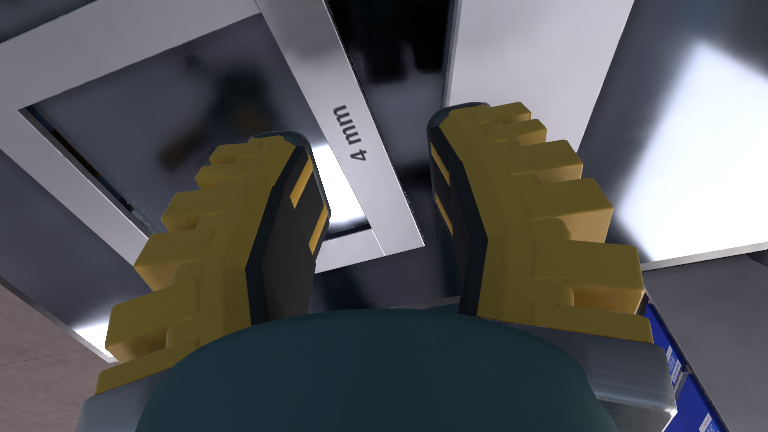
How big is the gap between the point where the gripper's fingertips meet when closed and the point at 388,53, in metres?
0.06

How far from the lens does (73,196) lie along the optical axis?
18.3 centimetres

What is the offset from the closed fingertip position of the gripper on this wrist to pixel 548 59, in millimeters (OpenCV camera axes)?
(57, -44, 25)

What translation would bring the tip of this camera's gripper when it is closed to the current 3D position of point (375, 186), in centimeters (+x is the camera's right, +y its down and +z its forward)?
(-0.1, -0.5, 6.4)

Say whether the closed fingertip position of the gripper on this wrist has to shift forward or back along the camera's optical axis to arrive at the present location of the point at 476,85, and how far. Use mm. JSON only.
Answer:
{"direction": "forward", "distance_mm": 30}

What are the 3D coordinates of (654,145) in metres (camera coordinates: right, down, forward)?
(0.111, -0.029, 0.176)

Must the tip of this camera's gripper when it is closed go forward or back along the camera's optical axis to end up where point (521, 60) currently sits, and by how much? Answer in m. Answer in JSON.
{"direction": "forward", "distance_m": 0.025}

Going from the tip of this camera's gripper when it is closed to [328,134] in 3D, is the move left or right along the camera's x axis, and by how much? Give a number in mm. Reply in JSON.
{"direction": "left", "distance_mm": 19}

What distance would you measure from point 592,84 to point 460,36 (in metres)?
0.05

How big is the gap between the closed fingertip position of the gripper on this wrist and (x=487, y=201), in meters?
0.04

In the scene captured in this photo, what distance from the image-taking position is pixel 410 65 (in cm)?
15.1

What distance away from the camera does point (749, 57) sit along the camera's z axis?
0.15 metres

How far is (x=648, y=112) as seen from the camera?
0.543 ft

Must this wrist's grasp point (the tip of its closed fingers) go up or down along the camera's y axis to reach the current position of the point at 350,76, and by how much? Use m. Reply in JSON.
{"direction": "up", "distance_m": 0.041}

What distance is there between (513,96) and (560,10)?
0.03 m

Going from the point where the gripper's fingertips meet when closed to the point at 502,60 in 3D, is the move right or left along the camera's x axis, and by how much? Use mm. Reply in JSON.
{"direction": "right", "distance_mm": 42}

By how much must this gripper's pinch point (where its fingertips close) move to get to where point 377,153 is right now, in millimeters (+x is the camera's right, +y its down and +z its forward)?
(0, -17, 53)

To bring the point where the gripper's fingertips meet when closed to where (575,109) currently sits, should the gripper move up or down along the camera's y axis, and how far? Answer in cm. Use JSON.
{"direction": "up", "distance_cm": 3.1}

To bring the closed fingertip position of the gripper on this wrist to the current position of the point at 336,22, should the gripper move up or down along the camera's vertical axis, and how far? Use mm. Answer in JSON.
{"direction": "up", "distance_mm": 56}

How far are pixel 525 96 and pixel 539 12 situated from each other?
0.03 metres
